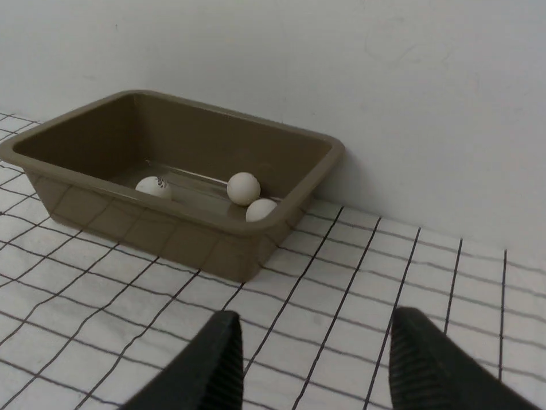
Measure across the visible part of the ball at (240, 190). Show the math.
Physical size ≈ 4.0 cm
Edge pixels: (231, 200), (254, 177)
Size in pixels = sqrt((254 - 231)^2 + (200 - 177)^2) = 33 px
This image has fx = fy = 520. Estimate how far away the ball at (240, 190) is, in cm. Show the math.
Distance from the camera = focal length * physical size / size in pixels = 520 * 4.0 / 33 = 63.0 cm
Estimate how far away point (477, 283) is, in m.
0.535
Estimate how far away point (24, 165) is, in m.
0.500
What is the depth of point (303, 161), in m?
0.620
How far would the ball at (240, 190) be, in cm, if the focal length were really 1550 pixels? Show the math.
Distance from the camera = focal length * physical size / size in pixels = 1550 * 4.0 / 33 = 187.9 cm
